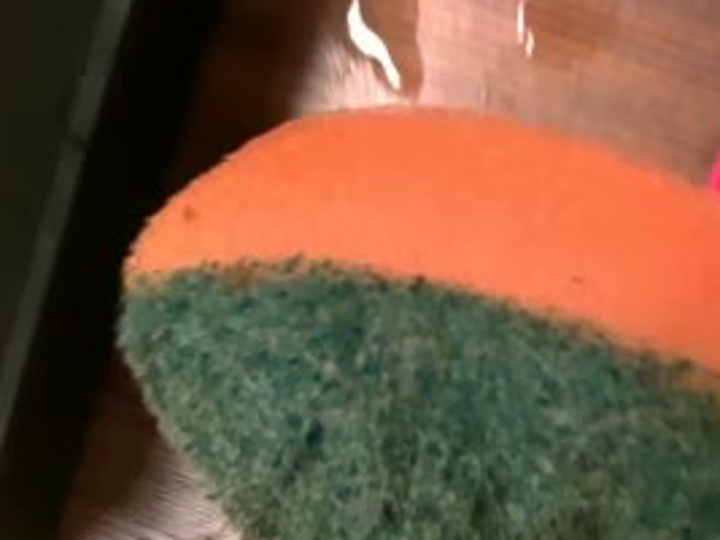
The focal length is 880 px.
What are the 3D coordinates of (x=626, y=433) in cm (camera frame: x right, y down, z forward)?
(1.8, 1.1, 5.8)

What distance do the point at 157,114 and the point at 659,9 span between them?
3.80 inches

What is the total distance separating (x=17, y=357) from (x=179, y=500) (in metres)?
0.06

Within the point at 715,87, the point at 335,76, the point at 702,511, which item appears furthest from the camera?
the point at 335,76

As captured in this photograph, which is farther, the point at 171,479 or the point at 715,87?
the point at 171,479

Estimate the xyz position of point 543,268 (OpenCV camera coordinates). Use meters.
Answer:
(0.013, 0.000, 0.060)

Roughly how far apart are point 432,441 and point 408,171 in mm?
20

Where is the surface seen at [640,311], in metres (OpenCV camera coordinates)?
(0.019, 0.003, 0.059)

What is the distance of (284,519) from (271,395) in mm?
10

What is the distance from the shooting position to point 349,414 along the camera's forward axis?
0.06 m

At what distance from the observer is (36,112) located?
0.649ft

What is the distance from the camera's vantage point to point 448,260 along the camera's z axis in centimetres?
6.0

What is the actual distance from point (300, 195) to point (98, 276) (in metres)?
0.12

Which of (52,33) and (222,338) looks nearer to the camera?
(222,338)

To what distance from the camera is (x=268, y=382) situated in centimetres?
6.3

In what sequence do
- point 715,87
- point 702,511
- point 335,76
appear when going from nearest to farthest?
point 702,511 < point 715,87 < point 335,76

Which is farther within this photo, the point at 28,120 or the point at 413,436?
the point at 28,120

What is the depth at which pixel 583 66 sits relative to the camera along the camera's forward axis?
6.42 inches

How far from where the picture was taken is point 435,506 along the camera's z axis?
0.200ft

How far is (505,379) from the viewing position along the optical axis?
59 millimetres

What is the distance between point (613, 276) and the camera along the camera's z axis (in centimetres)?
6.1

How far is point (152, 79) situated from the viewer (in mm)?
166
